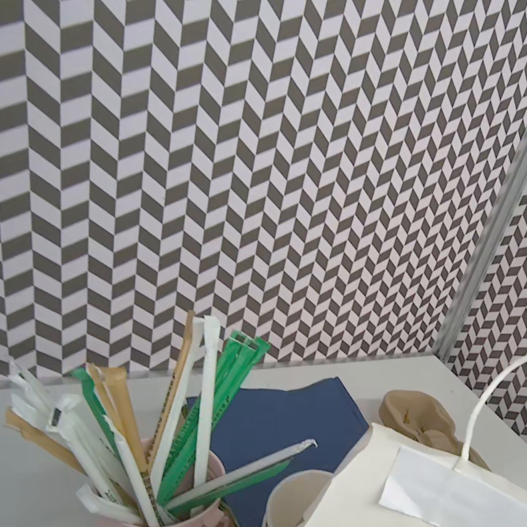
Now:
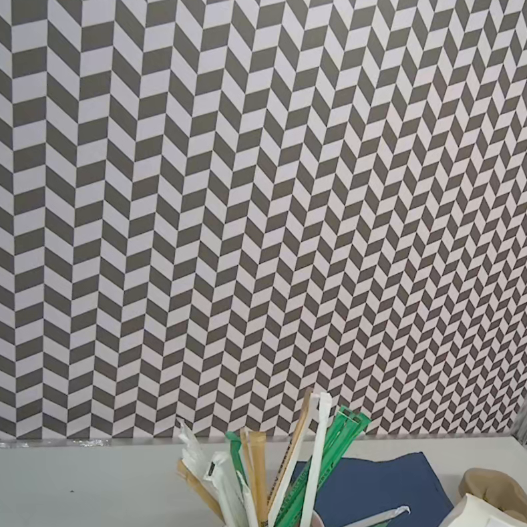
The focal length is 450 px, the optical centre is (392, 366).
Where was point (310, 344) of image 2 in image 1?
[204, 264]
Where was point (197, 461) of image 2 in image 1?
[38, 409]
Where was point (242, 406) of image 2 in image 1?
[129, 339]
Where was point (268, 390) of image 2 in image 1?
[159, 319]
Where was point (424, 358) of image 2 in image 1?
[339, 277]
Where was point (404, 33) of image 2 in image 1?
out of view
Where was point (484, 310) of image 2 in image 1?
[401, 223]
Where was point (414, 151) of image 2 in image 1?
[311, 23]
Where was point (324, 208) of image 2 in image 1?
[204, 93]
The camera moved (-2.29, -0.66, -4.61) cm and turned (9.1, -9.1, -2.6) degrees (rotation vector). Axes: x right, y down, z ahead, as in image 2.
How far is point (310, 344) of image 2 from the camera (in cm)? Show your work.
In image 1: (204, 264)
Lens distortion: small, but non-square pixels can throw off triangulation
Depth by eye ≈ 70.2 cm
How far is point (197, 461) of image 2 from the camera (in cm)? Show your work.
In image 1: (38, 409)
Lens distortion: small
Without the rotation = (38, 409) rotated by (-9.1, 9.1, 2.6) degrees = (132, 461)
Disparity in x = 132 - 197 = -65 px
Pixels from centre = 132 - 392 = -260 px
Depth = (focal length * move right - pixels from centre * move ahead) / disparity = (450 * (-2.29) - (-260) * (-4.61)) / (-65) = (-1030.5 - 1198.6) / (-65) = -2229.1 / (-65) = 34.3 cm
